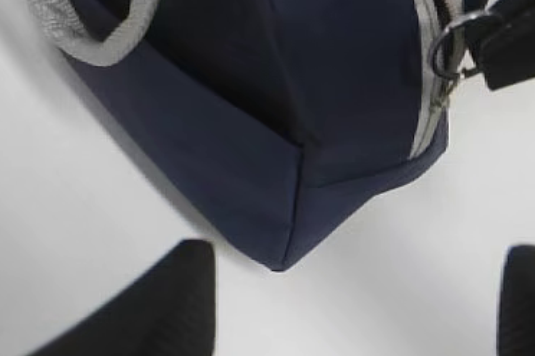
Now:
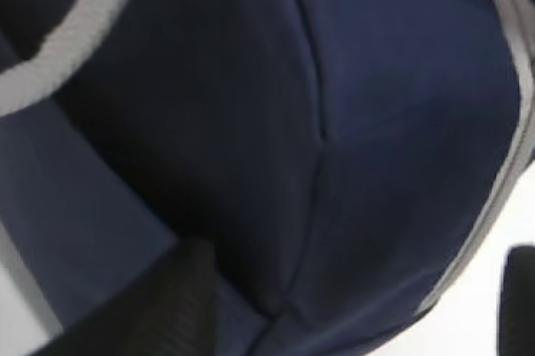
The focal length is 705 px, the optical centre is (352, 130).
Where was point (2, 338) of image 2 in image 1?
[156, 245]
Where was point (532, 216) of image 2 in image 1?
out of view
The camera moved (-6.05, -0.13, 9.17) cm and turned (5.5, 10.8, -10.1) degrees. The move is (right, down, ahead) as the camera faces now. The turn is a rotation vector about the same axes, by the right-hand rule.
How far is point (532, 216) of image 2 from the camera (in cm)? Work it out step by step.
Match in image 1: out of view, so can't triangulate
Depth by eye ≈ 35.4 cm
